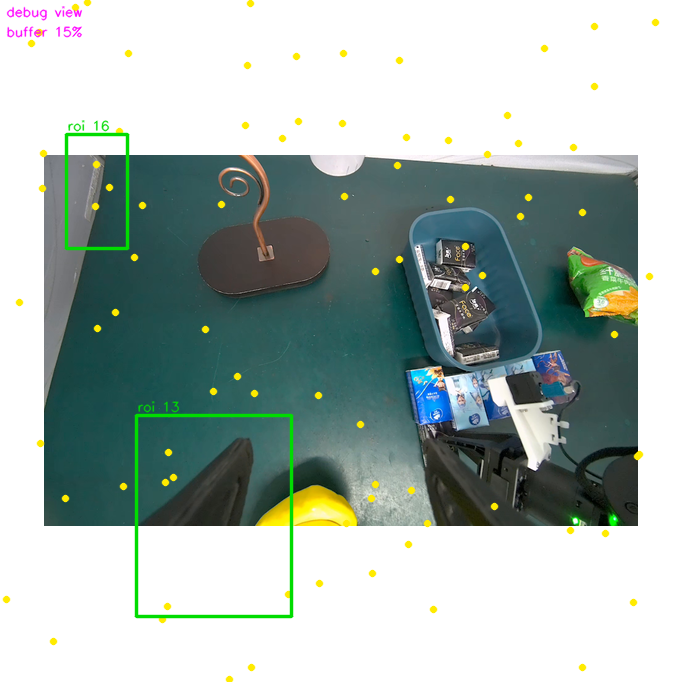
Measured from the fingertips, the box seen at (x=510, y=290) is 37.0 cm away.
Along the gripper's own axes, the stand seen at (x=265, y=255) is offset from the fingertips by 11.9 cm left, 4.2 cm up and 30.1 cm forward.
